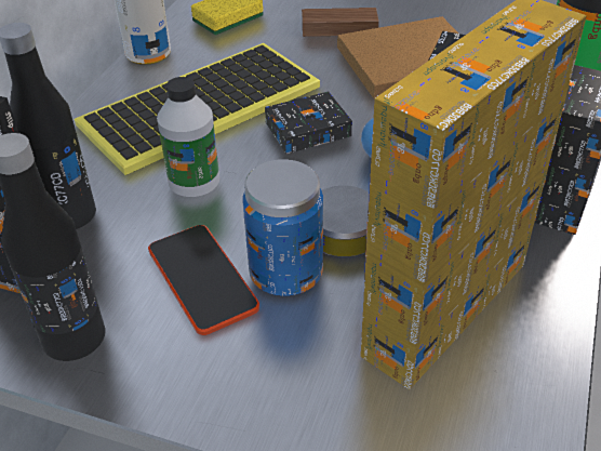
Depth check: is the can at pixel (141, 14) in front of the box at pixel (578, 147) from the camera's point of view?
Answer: no
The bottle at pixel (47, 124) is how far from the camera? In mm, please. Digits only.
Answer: 767
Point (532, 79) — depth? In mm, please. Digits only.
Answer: 580
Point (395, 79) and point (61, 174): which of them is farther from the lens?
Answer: point (395, 79)
